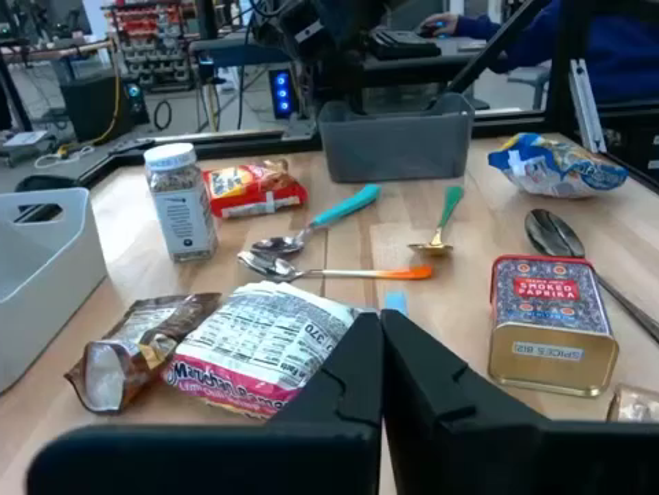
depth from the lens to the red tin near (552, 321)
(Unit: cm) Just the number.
24.7

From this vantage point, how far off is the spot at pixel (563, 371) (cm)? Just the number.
25.2

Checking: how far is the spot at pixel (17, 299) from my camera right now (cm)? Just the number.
30.8

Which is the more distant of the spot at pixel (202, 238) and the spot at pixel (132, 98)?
spot at pixel (132, 98)

